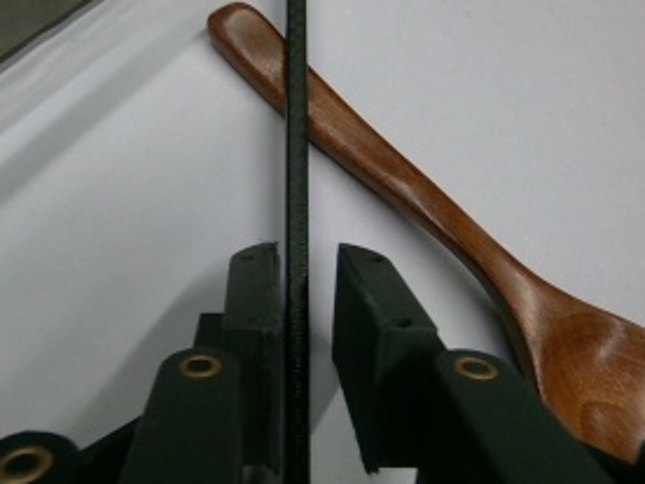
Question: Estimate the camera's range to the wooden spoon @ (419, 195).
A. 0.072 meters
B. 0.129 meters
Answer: B.

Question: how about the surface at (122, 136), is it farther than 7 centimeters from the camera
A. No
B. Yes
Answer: B.

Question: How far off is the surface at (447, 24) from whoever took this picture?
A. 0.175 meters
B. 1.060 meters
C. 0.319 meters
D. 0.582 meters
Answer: A.

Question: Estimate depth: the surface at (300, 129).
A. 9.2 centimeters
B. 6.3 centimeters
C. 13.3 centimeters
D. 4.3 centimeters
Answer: C.

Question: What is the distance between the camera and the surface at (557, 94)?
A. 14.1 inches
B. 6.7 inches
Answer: B.

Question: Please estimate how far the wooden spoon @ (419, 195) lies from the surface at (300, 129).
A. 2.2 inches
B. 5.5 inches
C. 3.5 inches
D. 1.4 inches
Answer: D.

